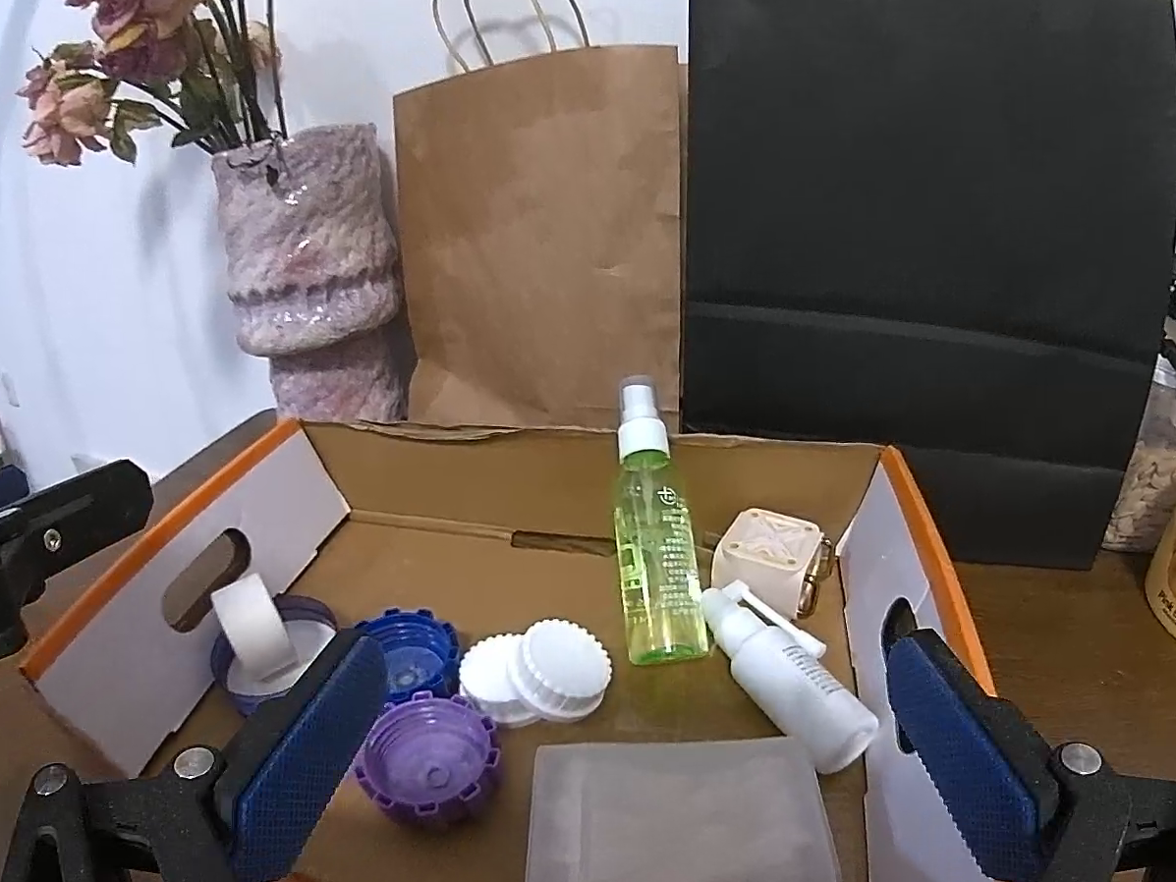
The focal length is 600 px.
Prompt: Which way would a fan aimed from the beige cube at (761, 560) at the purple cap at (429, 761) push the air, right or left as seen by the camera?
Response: Left

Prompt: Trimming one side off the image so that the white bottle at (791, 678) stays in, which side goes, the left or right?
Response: Left

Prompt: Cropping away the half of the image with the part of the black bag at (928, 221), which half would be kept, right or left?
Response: Left

